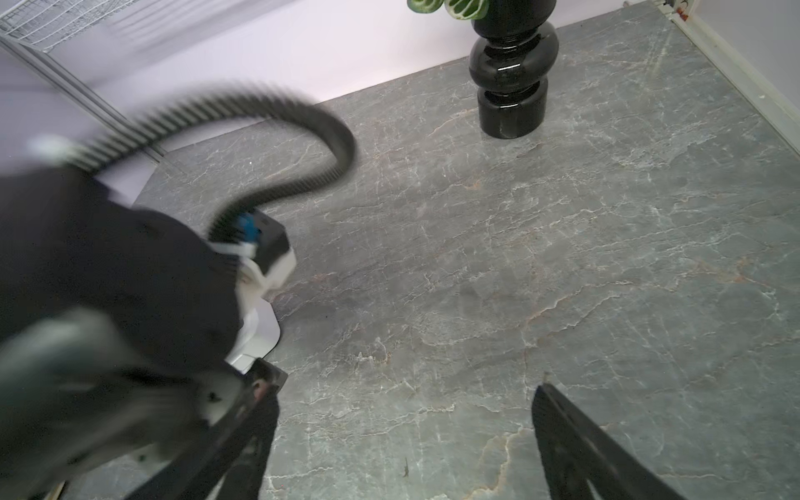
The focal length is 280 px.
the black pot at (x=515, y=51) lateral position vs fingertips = 127 millimeters right.
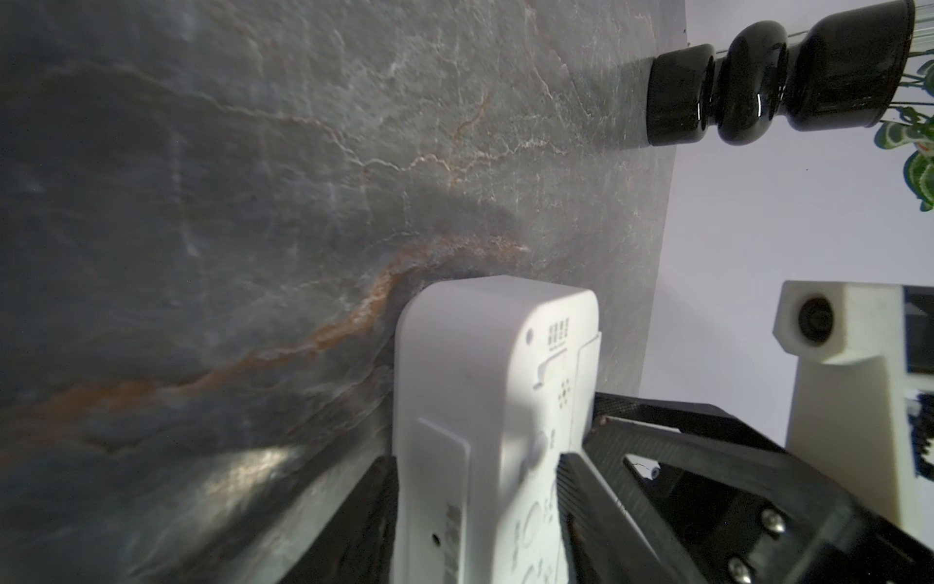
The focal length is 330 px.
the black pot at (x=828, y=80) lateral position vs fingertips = 306 millimeters right.
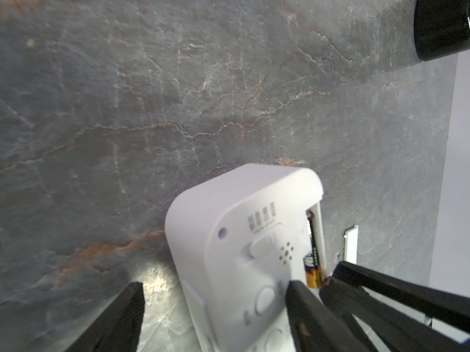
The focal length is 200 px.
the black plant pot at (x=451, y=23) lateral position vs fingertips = 306 millimeters right.
